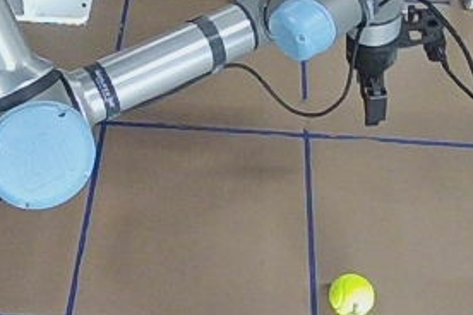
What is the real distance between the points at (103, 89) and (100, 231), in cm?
38.1
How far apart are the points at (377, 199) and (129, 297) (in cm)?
48.1
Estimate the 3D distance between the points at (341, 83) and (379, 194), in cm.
27.1
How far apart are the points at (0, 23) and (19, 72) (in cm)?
5.2
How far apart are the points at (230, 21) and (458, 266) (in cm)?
59.0
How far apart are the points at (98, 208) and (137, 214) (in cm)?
7.4
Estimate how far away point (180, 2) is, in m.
1.452
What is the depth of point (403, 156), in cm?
121.0
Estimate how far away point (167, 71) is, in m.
0.837
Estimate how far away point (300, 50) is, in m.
0.783
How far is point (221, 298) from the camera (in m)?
1.044
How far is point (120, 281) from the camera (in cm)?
106.2
